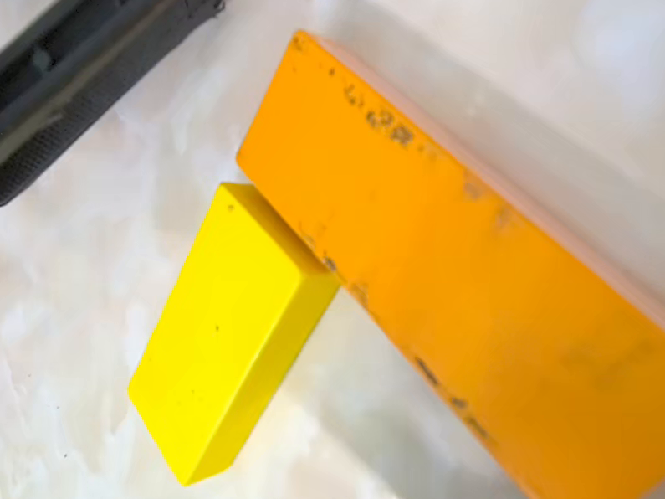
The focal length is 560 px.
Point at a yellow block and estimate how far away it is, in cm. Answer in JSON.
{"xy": [253, 290], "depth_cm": 11.1}
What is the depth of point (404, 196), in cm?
9.0
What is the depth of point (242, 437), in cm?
13.2
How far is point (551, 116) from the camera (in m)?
0.09
